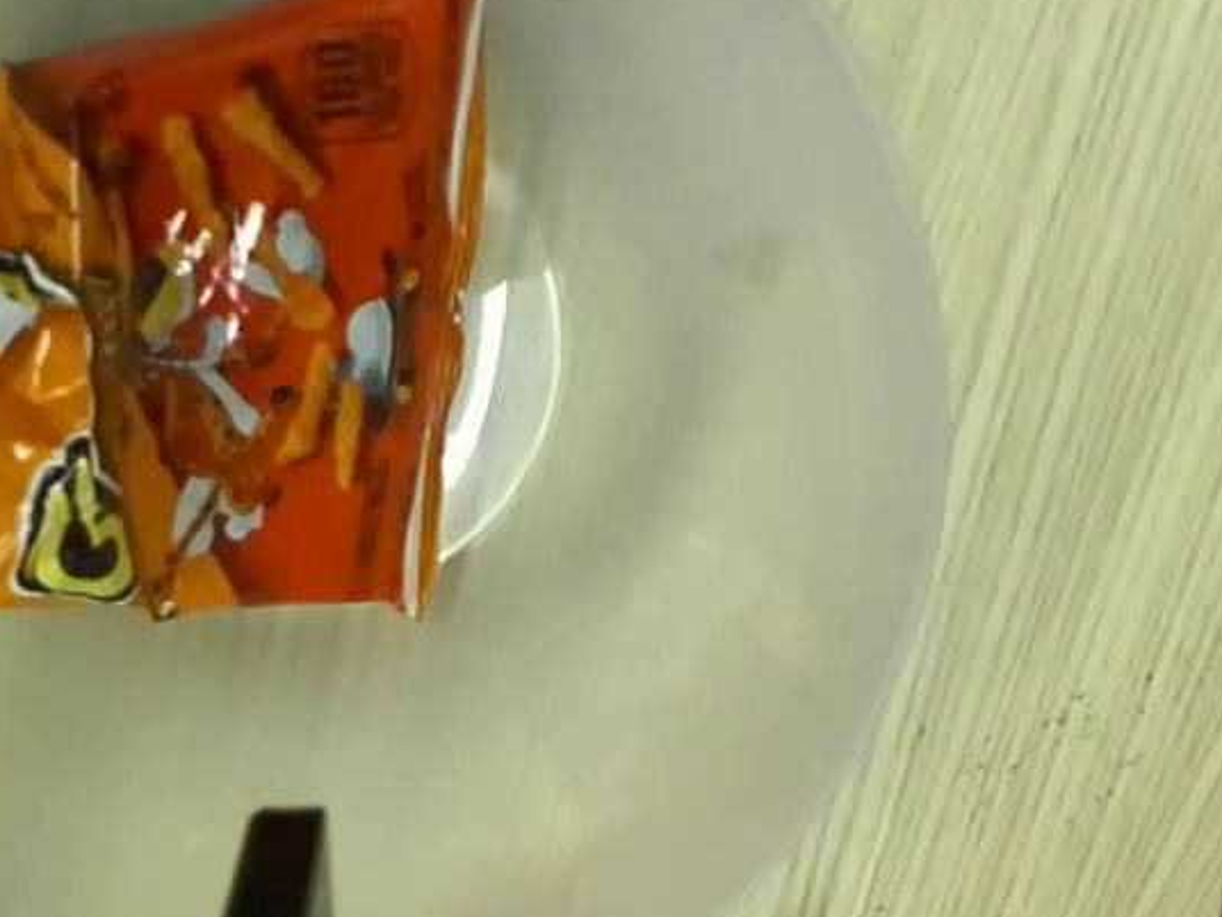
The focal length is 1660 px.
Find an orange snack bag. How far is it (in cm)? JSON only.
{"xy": [267, 306], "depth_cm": 25.8}
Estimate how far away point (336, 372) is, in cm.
26.8
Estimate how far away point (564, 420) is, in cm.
31.2
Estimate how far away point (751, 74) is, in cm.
21.9
